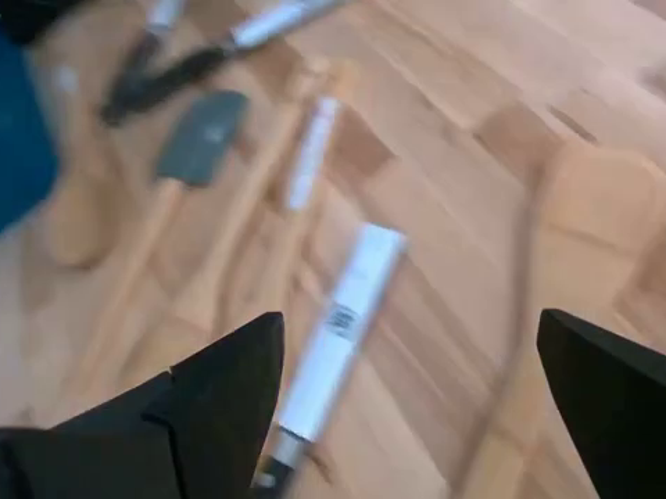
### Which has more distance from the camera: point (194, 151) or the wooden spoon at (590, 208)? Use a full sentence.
Comparing point (194, 151) and the wooden spoon at (590, 208), the more distant object is point (194, 151).

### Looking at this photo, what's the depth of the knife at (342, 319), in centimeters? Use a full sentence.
In this image, the depth of the knife at (342, 319) is roughly 25.9 cm.

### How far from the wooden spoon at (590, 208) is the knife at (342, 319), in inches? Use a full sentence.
The wooden spoon at (590, 208) lies at a distance from the knife at (342, 319) of about 5.9 in.

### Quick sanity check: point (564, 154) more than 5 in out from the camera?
Yes

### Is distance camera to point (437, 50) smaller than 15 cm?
No

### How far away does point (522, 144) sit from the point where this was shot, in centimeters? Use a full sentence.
The z-distance from the camera to point (522, 144) is 26.2 cm.

